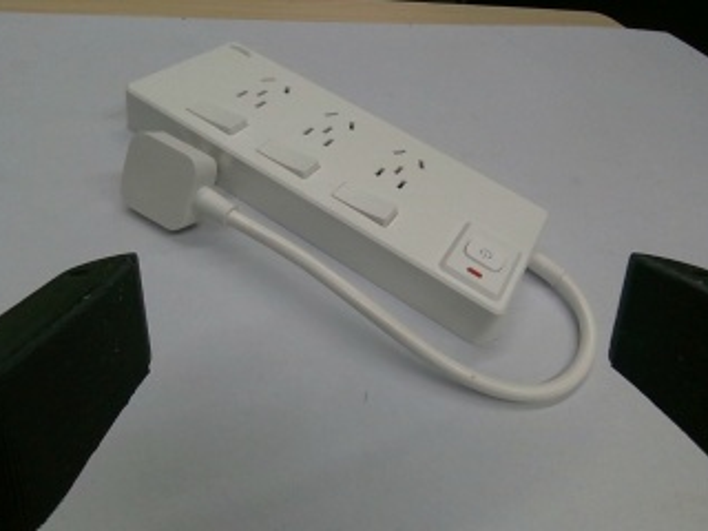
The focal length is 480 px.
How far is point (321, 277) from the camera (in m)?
0.194
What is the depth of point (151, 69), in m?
0.296
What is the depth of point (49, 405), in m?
0.063
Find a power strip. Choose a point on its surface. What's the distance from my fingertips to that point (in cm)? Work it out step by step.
Where the fingertips would meet: pixel (388, 297), depth: about 11.4 cm
Power strip: pixel (410, 217), depth: about 22.2 cm
Ahead = object depth - fingertip depth = 22.2 - 11.4 = 10.8 cm
Right of the fingertips: about 1.9 cm
Down from the fingertips: about -3.0 cm
Straight-line distance = sqrt(ahead^2 + right^2 + down^2) = sqrt(10.8^2 + 1.9^2 + (-3.0)^2) = 11.4 cm
